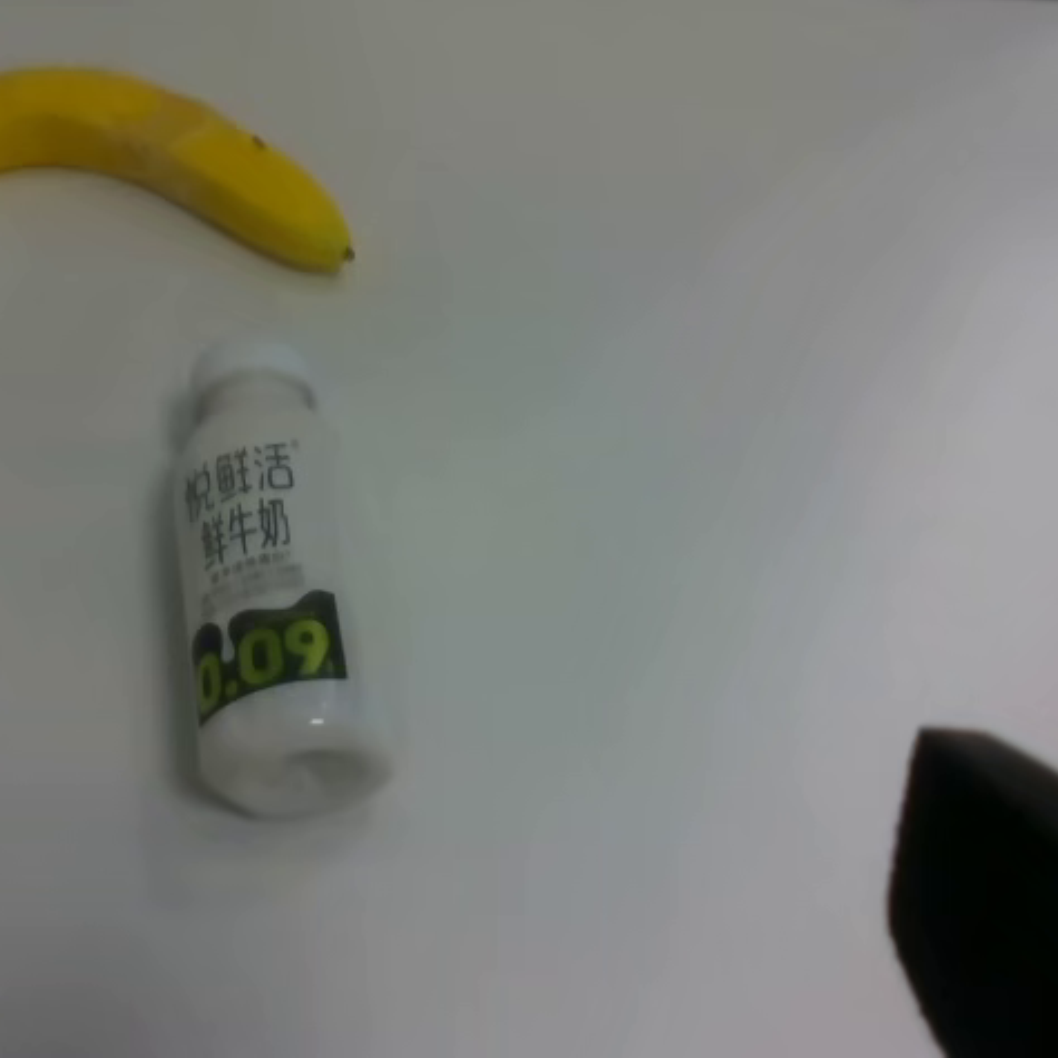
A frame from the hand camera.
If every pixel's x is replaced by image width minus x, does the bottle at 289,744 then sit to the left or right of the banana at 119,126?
Left.
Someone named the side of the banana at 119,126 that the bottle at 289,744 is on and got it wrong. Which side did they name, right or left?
Left.
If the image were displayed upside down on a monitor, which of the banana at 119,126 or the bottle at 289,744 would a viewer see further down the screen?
The banana.
